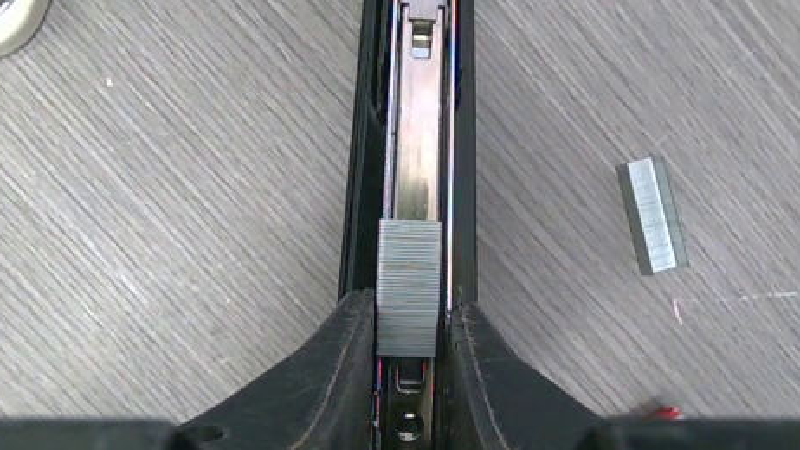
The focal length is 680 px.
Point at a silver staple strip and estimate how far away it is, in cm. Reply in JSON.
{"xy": [407, 284], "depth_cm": 14.3}
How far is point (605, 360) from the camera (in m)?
0.212
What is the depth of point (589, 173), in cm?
21.1
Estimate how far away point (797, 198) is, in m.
0.222
